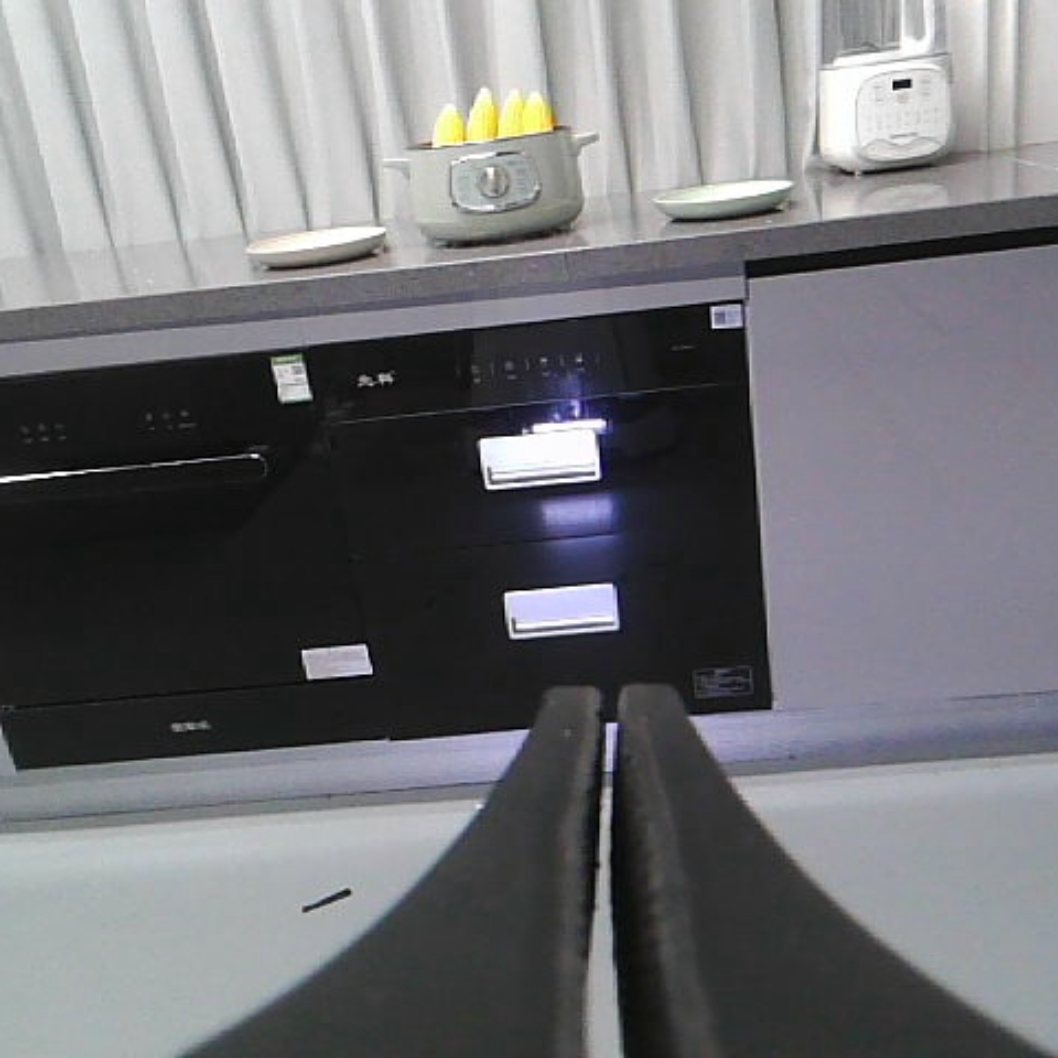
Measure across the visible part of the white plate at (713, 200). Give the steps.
Actual size ≈ 17.4 cm
Edge pixels: (658, 206), (787, 193)
Size in the image = sqrt((787 - 658)^2 + (206 - 193)^2) = 130 px
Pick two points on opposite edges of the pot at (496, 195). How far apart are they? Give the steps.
Actual size ≈ 12.0 cm
Edge pixels: (490, 142), (502, 236)
Size in the image = sqrt((502 - 490)^2 + (236 - 142)^2) = 95 px
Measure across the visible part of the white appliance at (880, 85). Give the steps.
Actual size ≈ 20.4 cm
Edge pixels: (818, 85), (951, 85)
Size in the image = 951 - 818 = 133 px
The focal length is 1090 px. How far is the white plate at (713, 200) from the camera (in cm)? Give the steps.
Distance = focal length * actual size / size in the image = 1090 * 17.4 / 130 = 145.9 cm
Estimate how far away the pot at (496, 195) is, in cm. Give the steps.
Distance = focal length * actual size / size in the image = 1090 * 12.0 / 95 = 137.7 cm
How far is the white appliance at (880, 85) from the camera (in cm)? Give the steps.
Distance = focal length * actual size / size in the image = 1090 * 20.4 / 133 = 167.2 cm
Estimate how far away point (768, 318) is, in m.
1.41
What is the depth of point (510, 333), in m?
1.43
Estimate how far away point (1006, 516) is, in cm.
150.2
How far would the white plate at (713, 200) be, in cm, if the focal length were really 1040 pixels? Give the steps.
Distance = focal length * actual size / size in the image = 1040 * 17.4 / 130 = 139.2 cm
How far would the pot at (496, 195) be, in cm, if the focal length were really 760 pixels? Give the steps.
Distance = focal length * actual size / size in the image = 760 * 12.0 / 95 = 96.0 cm
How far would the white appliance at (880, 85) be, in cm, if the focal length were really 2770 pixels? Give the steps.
Distance = focal length * actual size / size in the image = 2770 * 20.4 / 133 = 424.9 cm
